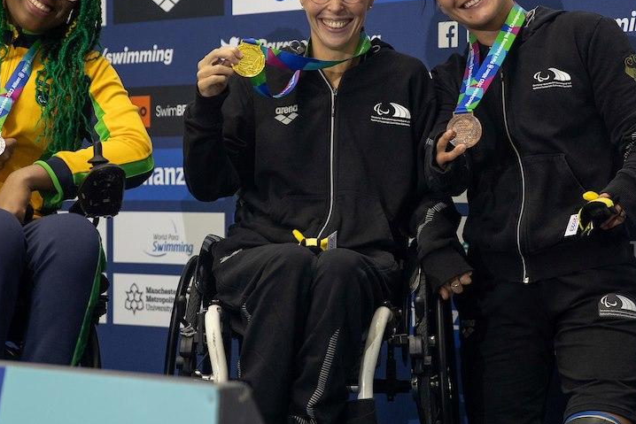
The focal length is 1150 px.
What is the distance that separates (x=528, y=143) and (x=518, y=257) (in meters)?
0.29

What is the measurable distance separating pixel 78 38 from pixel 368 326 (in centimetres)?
111

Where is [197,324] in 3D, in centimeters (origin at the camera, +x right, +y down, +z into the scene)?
(-29, 27, 273)

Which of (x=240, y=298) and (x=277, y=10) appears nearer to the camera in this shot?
(x=240, y=298)

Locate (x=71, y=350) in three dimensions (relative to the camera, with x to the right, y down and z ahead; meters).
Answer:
(-0.55, 0.31, 2.59)

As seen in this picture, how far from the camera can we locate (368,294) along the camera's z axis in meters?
2.59

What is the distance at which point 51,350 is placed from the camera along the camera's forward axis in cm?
256

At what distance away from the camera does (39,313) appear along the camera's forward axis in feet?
8.46

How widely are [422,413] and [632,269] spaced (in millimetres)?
695

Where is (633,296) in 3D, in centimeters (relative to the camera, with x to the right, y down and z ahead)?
(78, 21, 284)

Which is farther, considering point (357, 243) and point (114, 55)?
point (114, 55)

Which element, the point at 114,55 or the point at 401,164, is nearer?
the point at 401,164

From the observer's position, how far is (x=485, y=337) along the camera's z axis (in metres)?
2.96

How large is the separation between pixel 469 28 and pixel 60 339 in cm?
134

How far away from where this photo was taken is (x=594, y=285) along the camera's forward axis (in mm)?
2814

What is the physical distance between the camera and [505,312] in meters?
2.93

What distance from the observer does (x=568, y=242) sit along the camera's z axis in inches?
112

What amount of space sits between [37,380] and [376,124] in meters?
1.61

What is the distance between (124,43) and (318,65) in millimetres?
1534

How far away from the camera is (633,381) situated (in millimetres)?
2754

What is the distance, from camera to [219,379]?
2560 mm
